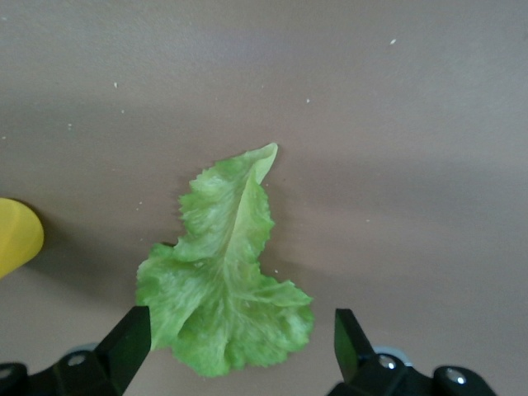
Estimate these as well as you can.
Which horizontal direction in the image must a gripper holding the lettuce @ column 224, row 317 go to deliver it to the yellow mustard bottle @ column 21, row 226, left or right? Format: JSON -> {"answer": "left"}
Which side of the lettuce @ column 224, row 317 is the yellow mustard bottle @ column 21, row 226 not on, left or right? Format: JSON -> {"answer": "right"}
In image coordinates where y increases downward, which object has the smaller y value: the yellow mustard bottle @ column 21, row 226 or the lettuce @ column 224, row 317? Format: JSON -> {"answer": "the yellow mustard bottle"}
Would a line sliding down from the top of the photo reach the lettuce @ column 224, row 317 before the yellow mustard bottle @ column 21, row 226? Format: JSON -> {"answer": "no"}
